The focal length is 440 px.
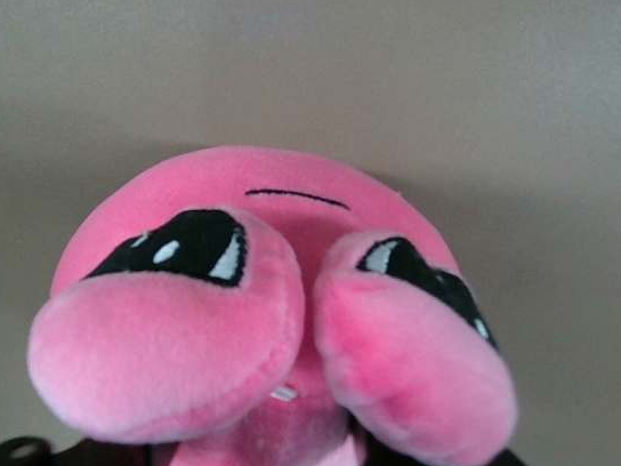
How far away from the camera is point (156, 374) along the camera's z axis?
7.5cm

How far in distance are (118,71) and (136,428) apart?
201 mm

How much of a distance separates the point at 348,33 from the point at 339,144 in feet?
0.18

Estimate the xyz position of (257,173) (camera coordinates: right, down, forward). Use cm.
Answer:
(-1.8, -2.0, 15.0)

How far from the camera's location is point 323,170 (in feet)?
0.53

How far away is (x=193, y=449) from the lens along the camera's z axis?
0.14 meters

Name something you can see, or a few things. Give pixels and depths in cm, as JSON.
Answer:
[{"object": "toy", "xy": [276, 280], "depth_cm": 9.1}]

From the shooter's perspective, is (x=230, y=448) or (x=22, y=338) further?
(x=22, y=338)

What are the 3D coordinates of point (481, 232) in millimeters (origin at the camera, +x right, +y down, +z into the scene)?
(100, 0, 260)

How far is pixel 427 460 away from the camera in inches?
3.44

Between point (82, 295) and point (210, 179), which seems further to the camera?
point (210, 179)

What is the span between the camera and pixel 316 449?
13.3 cm

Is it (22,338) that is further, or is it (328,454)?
(22,338)

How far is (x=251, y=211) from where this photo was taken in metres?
0.14

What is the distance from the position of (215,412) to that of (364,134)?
18.9 centimetres

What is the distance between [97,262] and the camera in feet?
0.52

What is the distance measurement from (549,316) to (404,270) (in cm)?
23.0

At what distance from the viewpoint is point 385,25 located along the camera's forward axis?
223 mm
